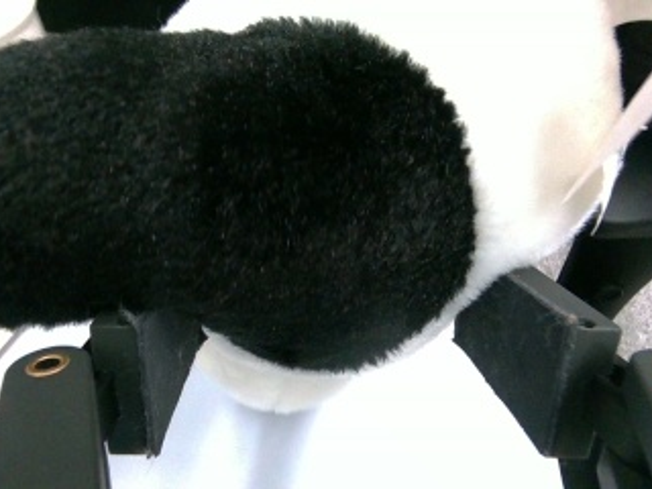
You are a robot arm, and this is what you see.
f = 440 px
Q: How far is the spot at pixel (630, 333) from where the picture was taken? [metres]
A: 1.108 m from the camera.
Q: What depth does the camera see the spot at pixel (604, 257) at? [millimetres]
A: Estimated at 393 mm.
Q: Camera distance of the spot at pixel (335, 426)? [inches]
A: Close to 9.1 in.
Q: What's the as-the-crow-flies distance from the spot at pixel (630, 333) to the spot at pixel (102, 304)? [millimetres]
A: About 1307 mm.
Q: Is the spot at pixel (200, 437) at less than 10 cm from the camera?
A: nope
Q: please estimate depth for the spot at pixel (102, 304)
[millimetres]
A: Looks like 62 mm.
